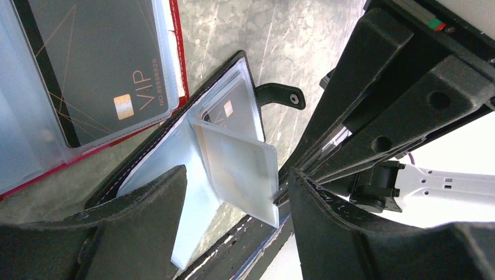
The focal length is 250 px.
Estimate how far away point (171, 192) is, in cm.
12.0
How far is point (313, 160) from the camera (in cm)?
15.0
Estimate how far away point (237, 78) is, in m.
0.196
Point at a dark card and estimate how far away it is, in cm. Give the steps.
Location: (93, 38)
Opposite edges: (41, 74), (158, 44)
Apparent span = √((158 − 41)² + (74 − 44)²) = 121 px
True span ≈ 5.3 cm
Distance = focal length × true span ÷ apparent span = 250 × 5.3 ÷ 121 = 11.0 cm
